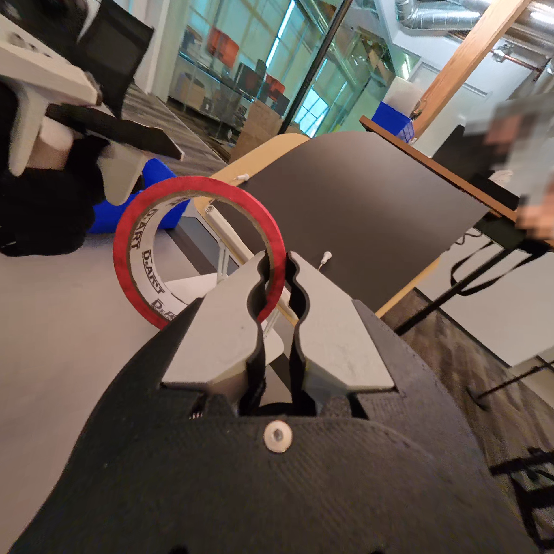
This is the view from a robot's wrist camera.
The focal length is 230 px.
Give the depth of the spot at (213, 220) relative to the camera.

approximately 34.1 centimeters

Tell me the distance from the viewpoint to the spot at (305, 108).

approximately 478.3 centimeters

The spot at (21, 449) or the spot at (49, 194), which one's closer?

the spot at (49, 194)

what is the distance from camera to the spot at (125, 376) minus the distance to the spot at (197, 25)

approximately -383.0 centimeters

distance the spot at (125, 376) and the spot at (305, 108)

approximately 590.4 centimeters

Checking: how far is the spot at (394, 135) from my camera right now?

approximately 133.9 centimeters

